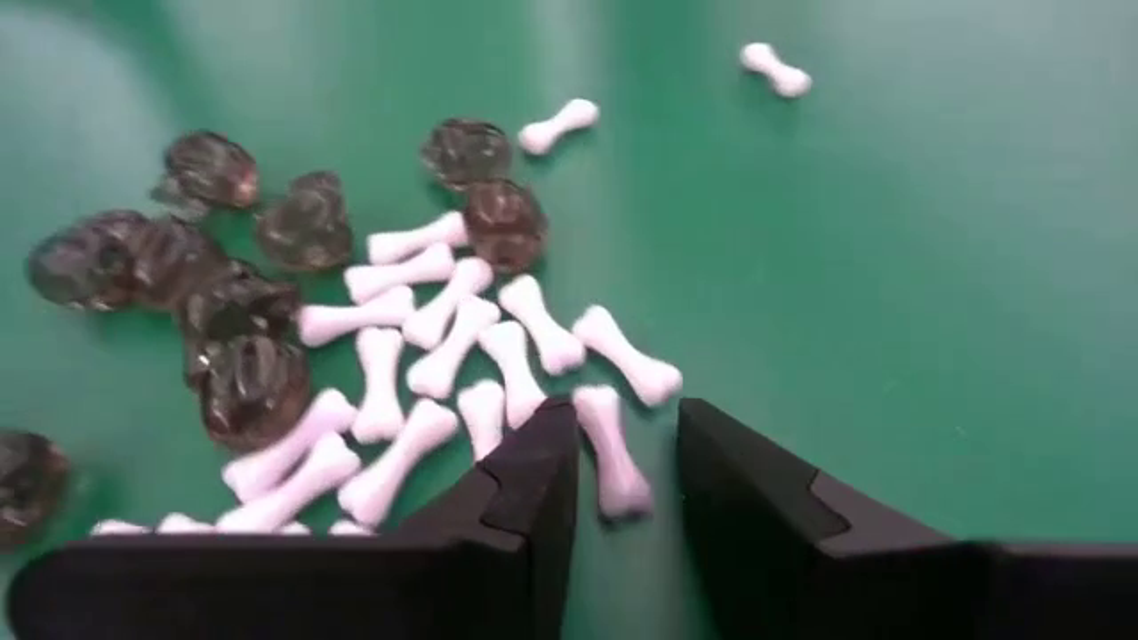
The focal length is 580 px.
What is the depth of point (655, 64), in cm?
19.0
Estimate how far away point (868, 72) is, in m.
0.18
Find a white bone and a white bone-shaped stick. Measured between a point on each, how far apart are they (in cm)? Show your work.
White bone: at (368, 278), depth ≈ 13.2 cm
White bone-shaped stick: at (653, 376), depth ≈ 11.7 cm
Offset across the image ≈ 6.7 cm
Depth offset = 13.2 - 11.7 = 1.5 cm
Straight-line distance = √(offset across the image² + depth offset²) = √(6.7² + 1.5²) = 6.9 cm
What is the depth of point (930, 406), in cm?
11.7
